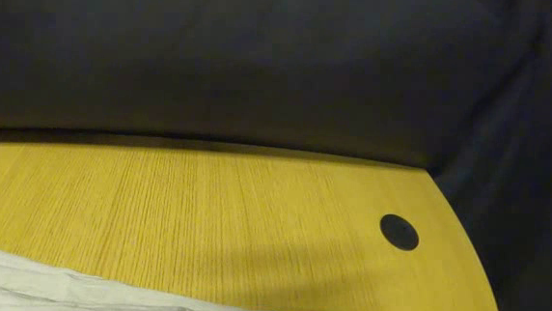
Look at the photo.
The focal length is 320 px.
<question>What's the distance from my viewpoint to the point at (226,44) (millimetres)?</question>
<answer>~269 millimetres</answer>
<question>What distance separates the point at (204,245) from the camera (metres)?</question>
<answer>~0.247 metres</answer>
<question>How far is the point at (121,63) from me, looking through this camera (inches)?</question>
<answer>~9.9 inches</answer>
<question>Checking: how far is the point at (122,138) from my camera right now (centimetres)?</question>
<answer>~34.0 centimetres</answer>
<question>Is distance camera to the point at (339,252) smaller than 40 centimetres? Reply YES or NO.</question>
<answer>YES</answer>
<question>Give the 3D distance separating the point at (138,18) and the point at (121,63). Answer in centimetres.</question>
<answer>~5.3 centimetres</answer>
